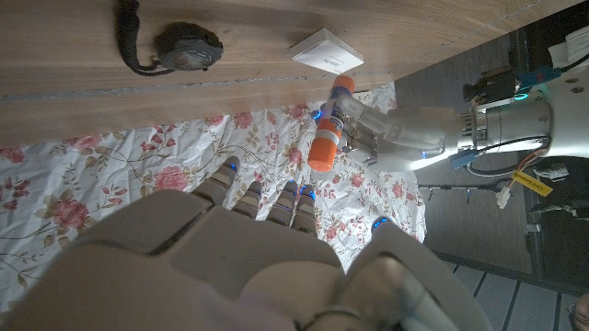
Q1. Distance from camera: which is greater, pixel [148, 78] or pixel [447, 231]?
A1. Pixel [447, 231]

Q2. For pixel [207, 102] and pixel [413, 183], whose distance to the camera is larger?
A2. Pixel [413, 183]

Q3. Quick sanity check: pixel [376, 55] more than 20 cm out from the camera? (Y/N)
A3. Y

